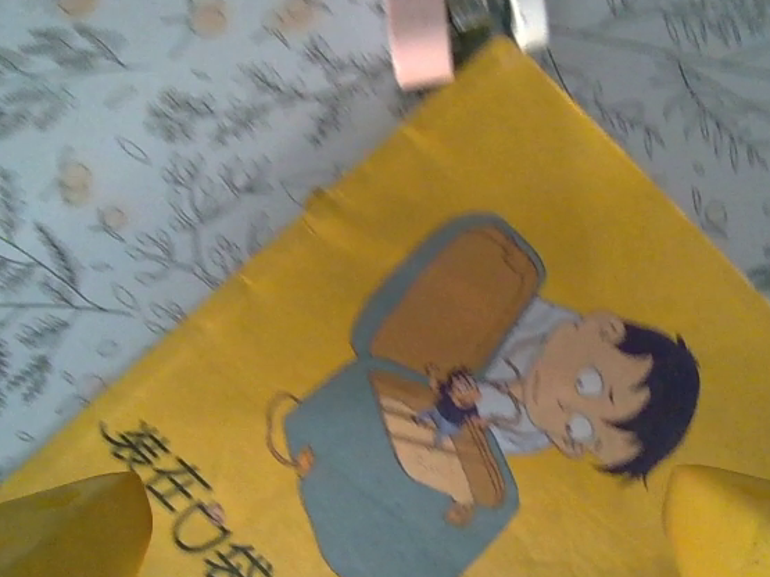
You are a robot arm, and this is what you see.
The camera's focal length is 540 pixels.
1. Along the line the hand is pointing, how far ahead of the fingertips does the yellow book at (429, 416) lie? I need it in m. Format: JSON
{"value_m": 0.046}
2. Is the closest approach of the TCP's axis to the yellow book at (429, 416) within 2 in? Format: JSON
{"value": true}
